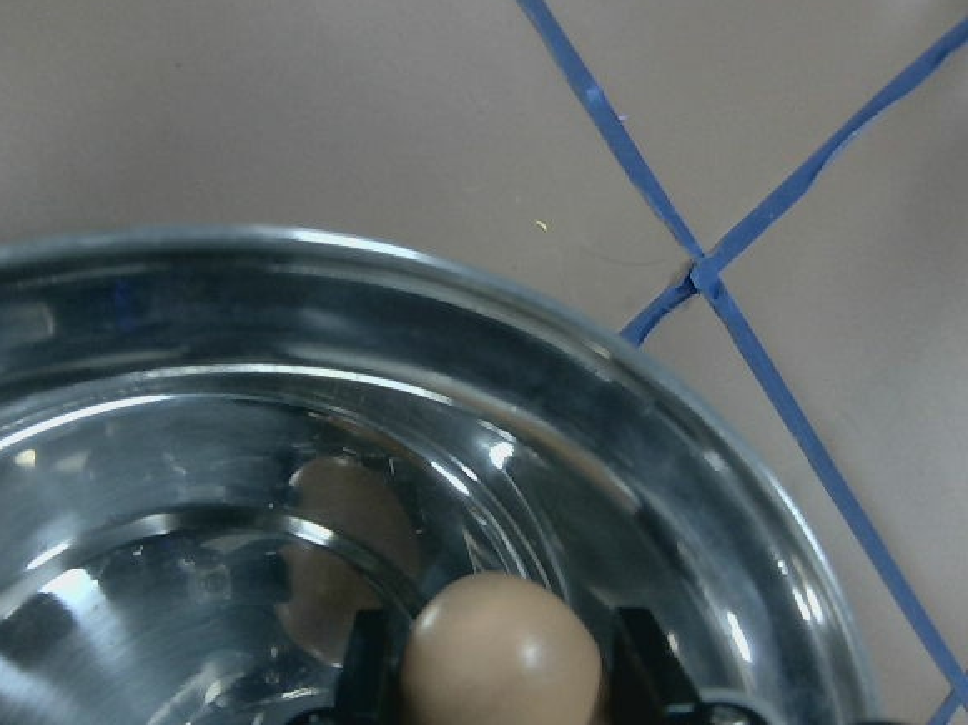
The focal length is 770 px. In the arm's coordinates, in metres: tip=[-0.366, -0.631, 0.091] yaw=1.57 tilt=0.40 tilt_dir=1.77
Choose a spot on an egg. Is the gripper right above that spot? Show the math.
Egg: pixel (499, 670)
Where the gripper would land: (499, 657)
Offset right in the picture ≈ -0.011 m
Offset up in the picture ≈ 0.007 m
Picture right, in the arm's axes = (cos(yaw), sin(yaw)) = (cos(1.57), sin(1.57)) = (0.001, 1.000)
Picture up, in the arm's axes = (-sin(yaw), cos(yaw)) = (-1.000, 0.001)
Move = offset right × picture right + offset up × picture up = -0.011 × (0.001, 1.000) + 0.007 × (-1.000, 0.001) = (-0.007, -0.011) m
Target = tip + move = (-0.366, -0.631) + (-0.007, -0.011) = (-0.373, -0.642) m
Distance to move = √((-0.007)² + (-0.011)²) = 0.013 m
Lined up (within 0.02 m)? 0.013 < 0.02, so yes
